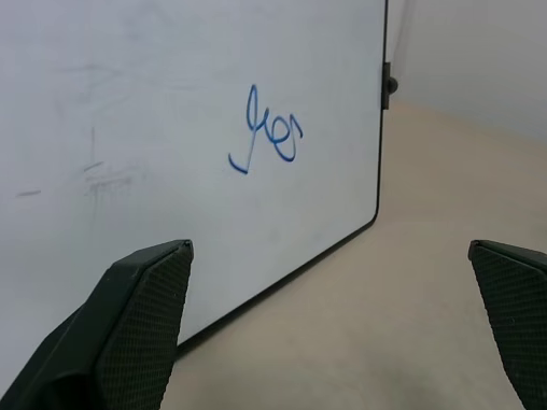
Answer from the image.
The extra depth of pixel column 272, row 163 over pixel column 166, row 301 is 5.5 inches.
Seen from the camera, pixel column 362, row 48 lies at a depth of 10.5 inches.
Pixel column 314, row 185 sits 10.2 inches from the camera.
Between pixel column 296, row 202 and pixel column 16, row 40, the one that comes first in depth is pixel column 16, row 40.
Relative to the camera, pixel column 432, row 16 sits at a depth of 31.8 inches.
Measured point to point, pixel column 432, row 16 and pixel column 296, row 202 are 28.6 inches apart.
